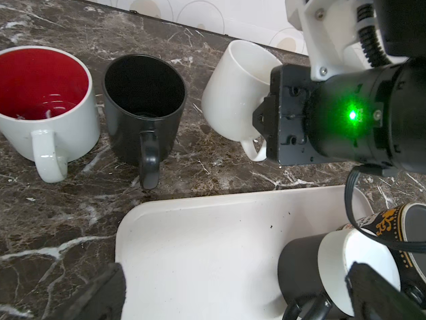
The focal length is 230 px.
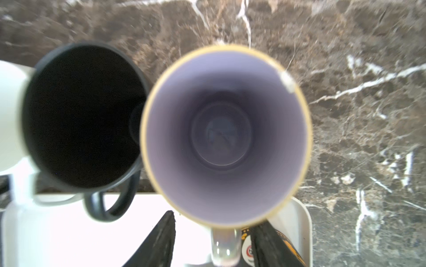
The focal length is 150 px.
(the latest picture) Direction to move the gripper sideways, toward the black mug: left.
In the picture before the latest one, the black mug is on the left.
